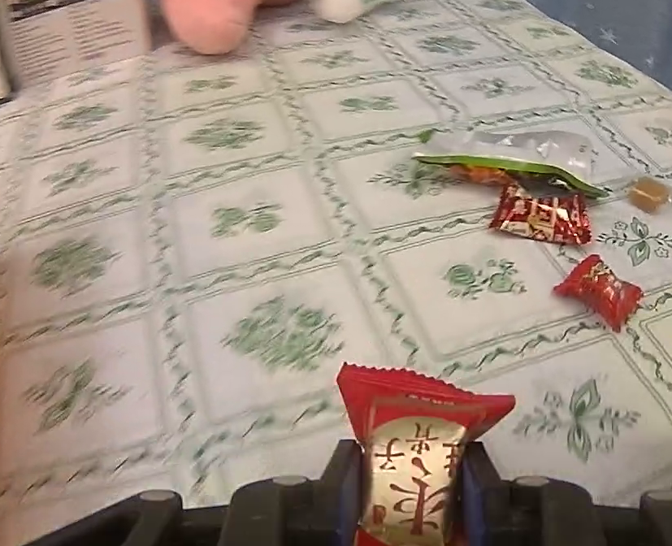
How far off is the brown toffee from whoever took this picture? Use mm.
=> 321
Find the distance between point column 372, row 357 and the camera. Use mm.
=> 260
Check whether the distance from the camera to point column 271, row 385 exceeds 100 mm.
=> Yes
